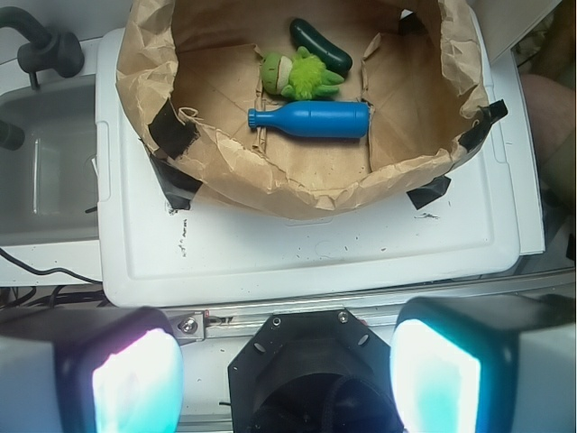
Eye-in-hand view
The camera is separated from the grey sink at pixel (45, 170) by 0.299 m.
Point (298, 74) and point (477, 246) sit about 0.231 m from each other.
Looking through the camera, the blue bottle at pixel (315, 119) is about 0.262 m away.
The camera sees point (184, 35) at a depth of 0.273 m.
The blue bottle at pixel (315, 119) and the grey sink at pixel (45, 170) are 0.284 m apart.
